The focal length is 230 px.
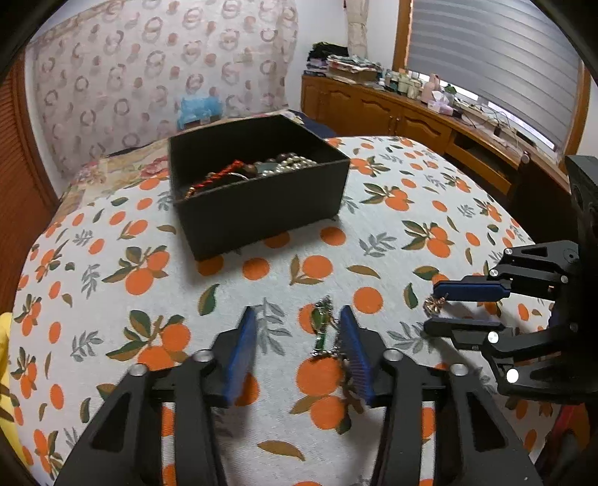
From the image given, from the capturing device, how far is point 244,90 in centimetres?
157.5

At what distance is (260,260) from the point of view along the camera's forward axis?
0.164 metres

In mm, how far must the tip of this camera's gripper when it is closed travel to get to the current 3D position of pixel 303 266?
42

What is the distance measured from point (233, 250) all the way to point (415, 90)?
175.9 cm

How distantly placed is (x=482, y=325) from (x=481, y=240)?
0.155 m

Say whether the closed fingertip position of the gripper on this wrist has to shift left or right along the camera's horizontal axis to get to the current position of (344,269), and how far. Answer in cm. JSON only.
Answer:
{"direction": "right", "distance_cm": 3.3}

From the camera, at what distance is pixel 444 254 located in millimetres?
181

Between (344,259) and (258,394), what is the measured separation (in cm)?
11.1

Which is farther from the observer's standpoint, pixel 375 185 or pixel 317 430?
pixel 375 185

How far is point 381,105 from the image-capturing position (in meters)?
1.207

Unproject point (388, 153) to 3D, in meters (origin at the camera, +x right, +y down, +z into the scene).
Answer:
(0.136, -0.153, 0.308)

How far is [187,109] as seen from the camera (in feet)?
4.761

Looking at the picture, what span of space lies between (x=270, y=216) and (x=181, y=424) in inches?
5.48

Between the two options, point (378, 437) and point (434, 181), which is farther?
point (434, 181)

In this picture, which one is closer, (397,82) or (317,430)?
(317,430)

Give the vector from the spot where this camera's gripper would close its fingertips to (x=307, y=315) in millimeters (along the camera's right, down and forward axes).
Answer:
(5, 3, 9)

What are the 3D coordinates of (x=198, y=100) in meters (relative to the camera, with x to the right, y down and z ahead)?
(-0.828, -1.280, 1.456)

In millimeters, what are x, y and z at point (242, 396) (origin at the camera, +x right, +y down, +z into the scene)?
(-30, 76, 104)

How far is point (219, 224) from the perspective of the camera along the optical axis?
5.66 inches

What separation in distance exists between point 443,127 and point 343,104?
86.6 cm

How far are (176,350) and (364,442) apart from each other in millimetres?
120

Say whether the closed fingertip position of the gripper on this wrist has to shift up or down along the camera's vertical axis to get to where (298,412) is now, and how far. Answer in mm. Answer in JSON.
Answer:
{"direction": "down", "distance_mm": 49}

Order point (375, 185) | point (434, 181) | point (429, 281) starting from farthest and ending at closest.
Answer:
1. point (434, 181)
2. point (375, 185)
3. point (429, 281)

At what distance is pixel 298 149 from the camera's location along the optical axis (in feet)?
0.713

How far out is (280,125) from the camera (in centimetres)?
22.6

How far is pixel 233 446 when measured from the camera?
8.5 centimetres

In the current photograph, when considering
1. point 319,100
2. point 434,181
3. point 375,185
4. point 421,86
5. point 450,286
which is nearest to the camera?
point 450,286
